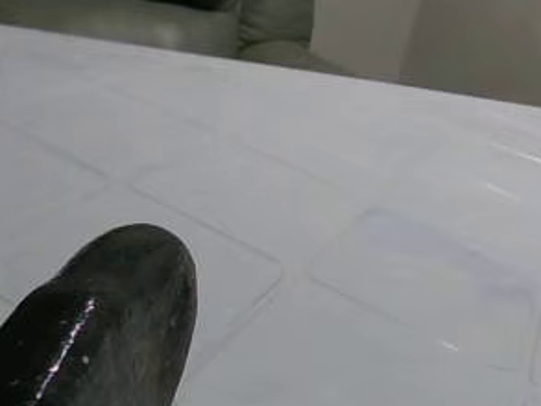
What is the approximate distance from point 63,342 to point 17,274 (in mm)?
256

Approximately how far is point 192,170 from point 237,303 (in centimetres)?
14.8

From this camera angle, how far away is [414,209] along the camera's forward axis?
46.8cm

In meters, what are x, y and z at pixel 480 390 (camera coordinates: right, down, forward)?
(0.085, 0.075, 0.295)

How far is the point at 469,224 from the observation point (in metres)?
0.463

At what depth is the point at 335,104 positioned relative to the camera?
670 millimetres

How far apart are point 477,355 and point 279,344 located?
0.290 ft

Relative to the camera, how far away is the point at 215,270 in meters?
0.349

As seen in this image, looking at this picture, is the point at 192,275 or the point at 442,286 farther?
the point at 442,286

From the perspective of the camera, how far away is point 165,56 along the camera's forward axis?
700mm

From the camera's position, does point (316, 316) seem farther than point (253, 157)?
No

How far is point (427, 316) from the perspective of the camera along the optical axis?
34.3 centimetres

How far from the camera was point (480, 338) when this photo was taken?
1.095 feet

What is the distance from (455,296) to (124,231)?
0.951 feet

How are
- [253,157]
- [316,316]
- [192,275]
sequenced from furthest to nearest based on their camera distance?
[253,157], [316,316], [192,275]

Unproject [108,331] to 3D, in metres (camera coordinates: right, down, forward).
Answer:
(-0.016, 0.013, 0.077)

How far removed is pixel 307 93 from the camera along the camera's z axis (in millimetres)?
691

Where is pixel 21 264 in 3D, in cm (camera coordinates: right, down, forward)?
(-10.0, 2.5, 32.2)

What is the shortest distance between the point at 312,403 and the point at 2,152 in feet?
0.801

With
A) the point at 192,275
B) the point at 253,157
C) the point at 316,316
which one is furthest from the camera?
the point at 253,157

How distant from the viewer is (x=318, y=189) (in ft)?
1.543

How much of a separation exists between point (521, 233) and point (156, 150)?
23.6 cm
